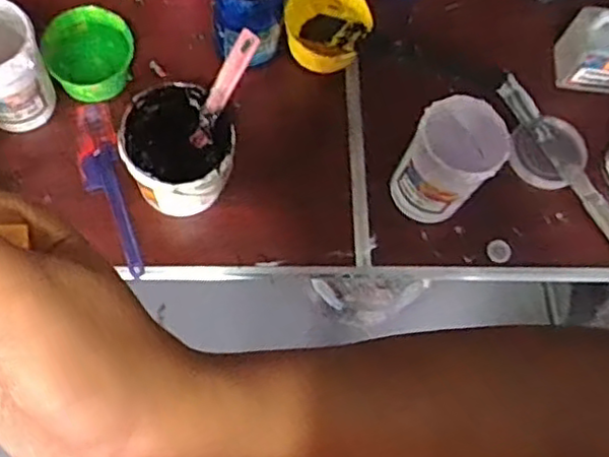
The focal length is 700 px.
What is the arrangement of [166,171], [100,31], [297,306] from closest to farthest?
[166,171], [100,31], [297,306]

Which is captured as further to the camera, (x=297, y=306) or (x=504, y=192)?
(x=297, y=306)

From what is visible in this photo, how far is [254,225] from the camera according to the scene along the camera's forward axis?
0.868 meters

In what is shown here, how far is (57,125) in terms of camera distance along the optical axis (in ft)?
2.864

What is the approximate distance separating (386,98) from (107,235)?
0.390m

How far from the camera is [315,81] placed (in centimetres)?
94.1

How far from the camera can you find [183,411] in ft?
0.691

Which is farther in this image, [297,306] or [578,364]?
[297,306]

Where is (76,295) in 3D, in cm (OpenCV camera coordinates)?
(-6.5, 1.9, 19.3)

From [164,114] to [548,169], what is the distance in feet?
1.599

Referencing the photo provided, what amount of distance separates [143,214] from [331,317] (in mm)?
658

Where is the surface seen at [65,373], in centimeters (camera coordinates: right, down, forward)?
(-6.5, 3.9, 18.5)

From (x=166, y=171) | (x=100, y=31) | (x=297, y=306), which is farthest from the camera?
(x=297, y=306)

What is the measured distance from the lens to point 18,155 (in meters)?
0.853

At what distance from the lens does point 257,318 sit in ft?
4.942

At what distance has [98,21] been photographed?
0.872 metres

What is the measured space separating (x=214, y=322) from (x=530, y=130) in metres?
0.841

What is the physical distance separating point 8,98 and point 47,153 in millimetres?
93

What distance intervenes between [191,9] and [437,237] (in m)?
0.453

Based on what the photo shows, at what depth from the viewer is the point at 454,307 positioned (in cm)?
132.8

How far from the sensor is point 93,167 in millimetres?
864

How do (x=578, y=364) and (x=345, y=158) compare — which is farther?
(x=345, y=158)

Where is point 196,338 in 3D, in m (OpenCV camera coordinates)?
(-0.243, 0.247, 1.547)
